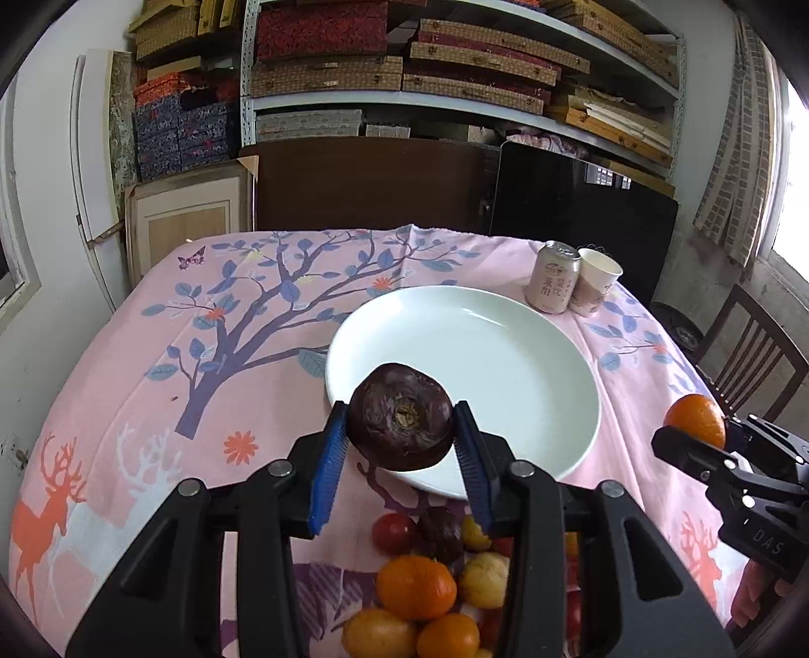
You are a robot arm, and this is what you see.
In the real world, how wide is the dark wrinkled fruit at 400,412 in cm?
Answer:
3.8 centimeters
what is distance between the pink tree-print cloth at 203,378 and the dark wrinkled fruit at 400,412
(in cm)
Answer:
25.6 centimeters
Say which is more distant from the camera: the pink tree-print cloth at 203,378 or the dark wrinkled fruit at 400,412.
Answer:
the pink tree-print cloth
